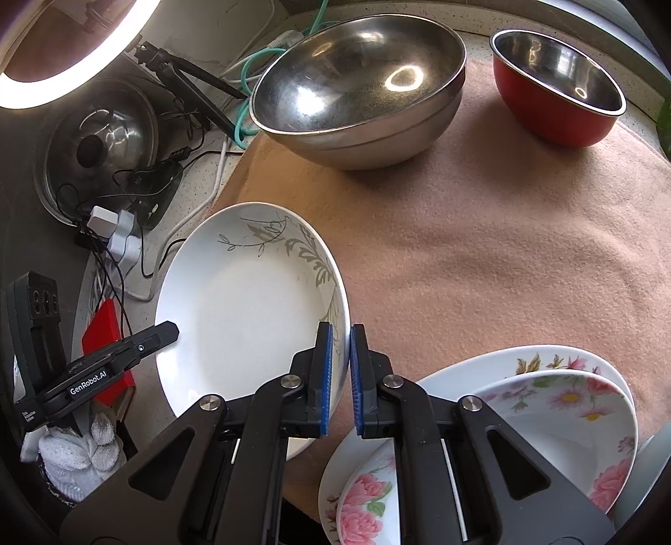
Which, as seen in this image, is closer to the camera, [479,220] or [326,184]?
[479,220]

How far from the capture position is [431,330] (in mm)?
132

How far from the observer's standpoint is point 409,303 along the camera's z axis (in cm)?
14.0

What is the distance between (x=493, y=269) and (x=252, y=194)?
19.3 cm

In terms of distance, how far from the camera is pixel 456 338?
125mm

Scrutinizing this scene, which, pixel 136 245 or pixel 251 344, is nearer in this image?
pixel 251 344

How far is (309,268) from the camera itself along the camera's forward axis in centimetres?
15.6

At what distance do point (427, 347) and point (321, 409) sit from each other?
8.1 cm

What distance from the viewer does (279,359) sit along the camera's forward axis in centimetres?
15.6

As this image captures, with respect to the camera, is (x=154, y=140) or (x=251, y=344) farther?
(x=154, y=140)

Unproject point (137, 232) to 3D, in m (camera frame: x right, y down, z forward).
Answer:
(-0.342, -0.055, 0.347)

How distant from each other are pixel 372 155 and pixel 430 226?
54 mm

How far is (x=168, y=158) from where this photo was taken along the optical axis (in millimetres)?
372

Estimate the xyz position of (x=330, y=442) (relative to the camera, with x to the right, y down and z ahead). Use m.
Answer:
(-0.004, 0.114, 0.136)

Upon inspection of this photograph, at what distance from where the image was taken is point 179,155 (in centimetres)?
36.1

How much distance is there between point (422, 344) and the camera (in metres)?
0.132

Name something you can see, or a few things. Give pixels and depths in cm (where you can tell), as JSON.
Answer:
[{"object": "large steel bowl", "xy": [361, 88], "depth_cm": 15.1}, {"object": "pot lid", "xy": [101, 143]}]

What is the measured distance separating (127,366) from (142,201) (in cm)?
35.6
